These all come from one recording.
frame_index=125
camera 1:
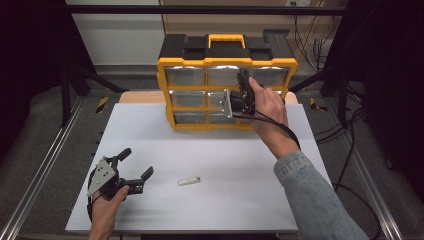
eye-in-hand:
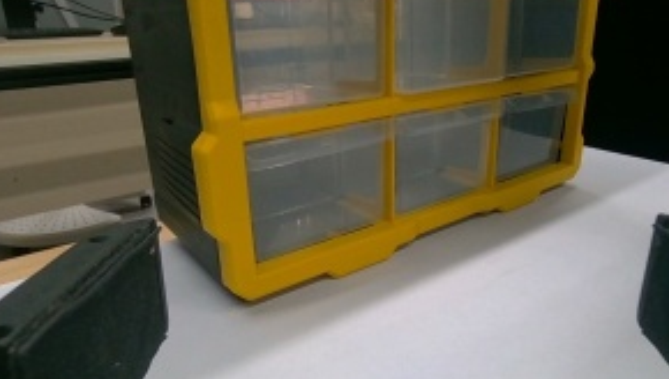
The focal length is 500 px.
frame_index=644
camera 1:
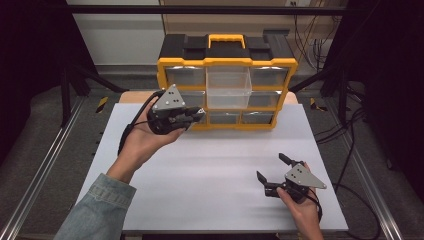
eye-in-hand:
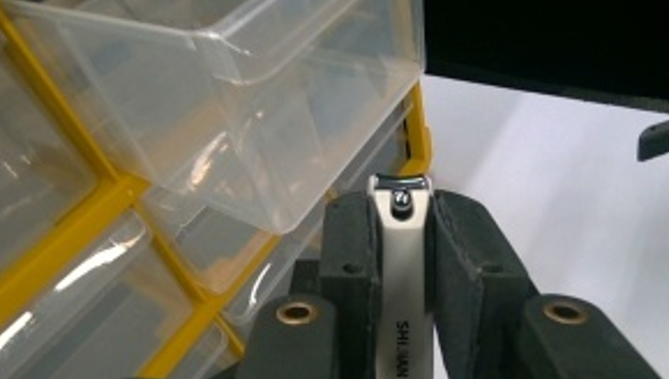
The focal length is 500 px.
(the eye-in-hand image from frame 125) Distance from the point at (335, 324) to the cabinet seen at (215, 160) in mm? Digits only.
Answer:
121
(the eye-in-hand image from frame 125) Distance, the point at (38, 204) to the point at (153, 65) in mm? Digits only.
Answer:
1163
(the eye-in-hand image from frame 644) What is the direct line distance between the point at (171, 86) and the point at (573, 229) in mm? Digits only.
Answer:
365
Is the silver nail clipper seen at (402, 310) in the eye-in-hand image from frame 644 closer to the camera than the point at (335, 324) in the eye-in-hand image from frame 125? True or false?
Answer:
true
